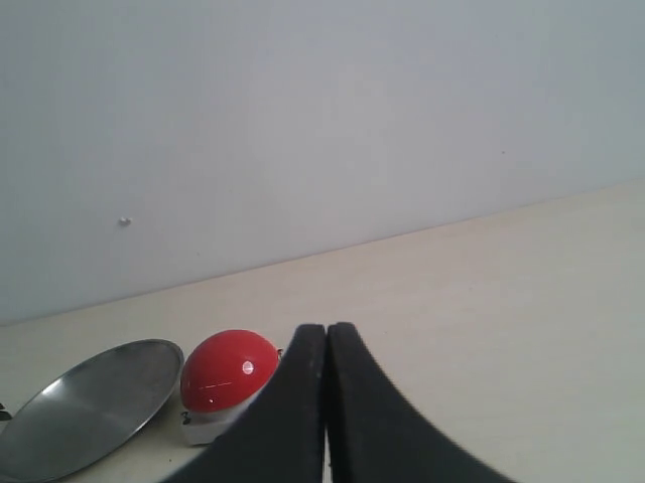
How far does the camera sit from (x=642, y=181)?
62.0cm

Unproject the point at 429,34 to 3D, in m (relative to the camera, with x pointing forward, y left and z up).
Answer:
(0.575, -0.125, 0.215)

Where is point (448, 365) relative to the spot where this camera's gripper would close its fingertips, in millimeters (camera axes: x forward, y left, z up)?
(311, -109, -91)

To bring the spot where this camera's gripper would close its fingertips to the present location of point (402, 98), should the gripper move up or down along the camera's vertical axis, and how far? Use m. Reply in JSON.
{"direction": "up", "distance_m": 0.185}

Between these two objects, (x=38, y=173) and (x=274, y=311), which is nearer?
(x=274, y=311)

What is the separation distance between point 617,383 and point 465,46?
0.39 meters

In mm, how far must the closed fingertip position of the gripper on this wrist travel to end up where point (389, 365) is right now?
353

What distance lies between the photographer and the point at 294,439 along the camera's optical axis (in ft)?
0.23

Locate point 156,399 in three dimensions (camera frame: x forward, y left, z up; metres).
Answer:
(0.516, 0.169, -0.184)

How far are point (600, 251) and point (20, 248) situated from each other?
814 mm

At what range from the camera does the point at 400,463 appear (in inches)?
2.53

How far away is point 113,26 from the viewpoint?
0.62 metres

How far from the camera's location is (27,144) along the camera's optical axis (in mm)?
711

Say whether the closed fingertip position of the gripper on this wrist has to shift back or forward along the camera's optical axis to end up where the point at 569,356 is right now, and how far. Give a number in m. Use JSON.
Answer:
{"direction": "forward", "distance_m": 0.279}

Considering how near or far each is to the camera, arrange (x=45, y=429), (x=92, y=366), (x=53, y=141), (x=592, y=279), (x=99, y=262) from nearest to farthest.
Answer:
1. (x=592, y=279)
2. (x=45, y=429)
3. (x=92, y=366)
4. (x=53, y=141)
5. (x=99, y=262)

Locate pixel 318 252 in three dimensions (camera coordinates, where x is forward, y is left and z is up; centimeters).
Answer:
(72.3, 0.3, -4.5)

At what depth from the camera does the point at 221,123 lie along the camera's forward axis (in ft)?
2.16

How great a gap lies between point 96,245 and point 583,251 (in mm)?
670

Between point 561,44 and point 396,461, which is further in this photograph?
point 561,44

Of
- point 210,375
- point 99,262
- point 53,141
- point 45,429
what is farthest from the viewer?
point 99,262

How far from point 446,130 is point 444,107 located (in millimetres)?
29

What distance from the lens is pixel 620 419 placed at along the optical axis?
336 mm

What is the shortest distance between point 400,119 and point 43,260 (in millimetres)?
601

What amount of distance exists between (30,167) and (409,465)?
2.623 feet

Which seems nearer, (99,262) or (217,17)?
(217,17)

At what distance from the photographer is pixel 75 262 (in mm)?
794

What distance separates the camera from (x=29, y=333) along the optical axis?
0.80 metres
